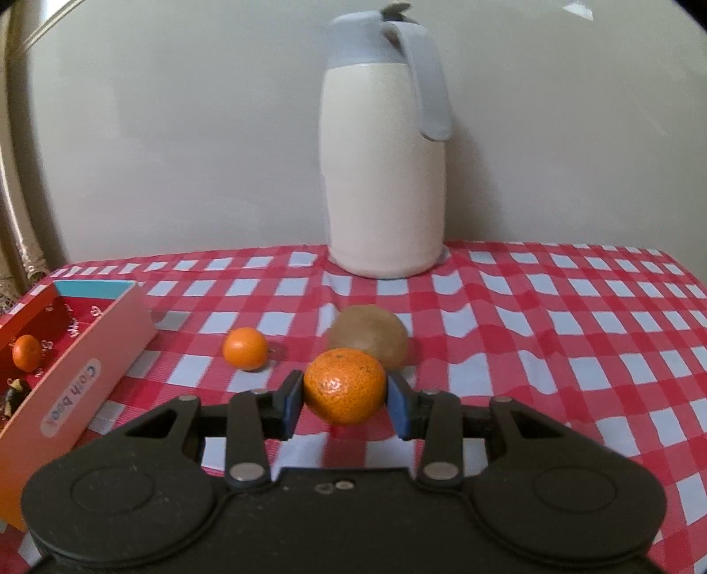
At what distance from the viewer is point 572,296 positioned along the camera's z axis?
26.8 cm

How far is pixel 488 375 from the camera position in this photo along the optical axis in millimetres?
196

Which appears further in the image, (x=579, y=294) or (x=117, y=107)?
(x=117, y=107)

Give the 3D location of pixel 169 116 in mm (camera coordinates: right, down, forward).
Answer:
(-252, -262, 369)

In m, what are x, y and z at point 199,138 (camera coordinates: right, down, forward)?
(-0.203, -0.224, 0.387)

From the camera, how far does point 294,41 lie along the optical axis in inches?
12.17

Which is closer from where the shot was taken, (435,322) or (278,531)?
(278,531)

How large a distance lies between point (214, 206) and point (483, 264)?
368 millimetres

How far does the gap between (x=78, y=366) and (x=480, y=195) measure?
18.25 inches

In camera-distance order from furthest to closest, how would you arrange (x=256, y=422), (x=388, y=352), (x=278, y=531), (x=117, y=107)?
(x=117, y=107) → (x=388, y=352) → (x=256, y=422) → (x=278, y=531)

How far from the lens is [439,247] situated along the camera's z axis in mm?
325

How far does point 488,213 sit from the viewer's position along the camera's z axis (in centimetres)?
40.0

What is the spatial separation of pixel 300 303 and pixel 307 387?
0.181 m

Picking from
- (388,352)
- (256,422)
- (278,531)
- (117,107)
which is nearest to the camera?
(278,531)

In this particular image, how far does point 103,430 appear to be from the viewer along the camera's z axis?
176 millimetres

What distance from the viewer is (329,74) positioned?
24.6cm

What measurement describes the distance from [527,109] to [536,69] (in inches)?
2.37

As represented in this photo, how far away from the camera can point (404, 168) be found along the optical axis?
26.3 centimetres

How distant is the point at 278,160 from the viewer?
39.7 cm

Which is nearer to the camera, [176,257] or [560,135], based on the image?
[560,135]

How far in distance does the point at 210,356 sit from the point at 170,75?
39.7cm

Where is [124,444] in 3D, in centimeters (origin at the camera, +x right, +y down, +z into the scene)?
(-5.0, 3.3, 5.6)

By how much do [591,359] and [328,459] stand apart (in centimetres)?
20.4
